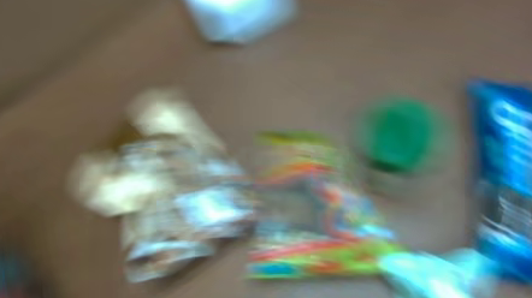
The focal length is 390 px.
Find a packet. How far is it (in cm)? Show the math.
Location: (510, 107)
Opposite edges: (508, 85), (512, 279)
Span in the image = sqrt((512 - 508)^2 + (279 - 85)^2) = 194 px
True span: about 18.4 cm
Depth = focal length * true span / span in the image = 390 * 18.4 / 194 = 37.0 cm
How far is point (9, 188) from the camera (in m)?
0.528
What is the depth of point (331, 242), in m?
0.402
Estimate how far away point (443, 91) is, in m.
0.417
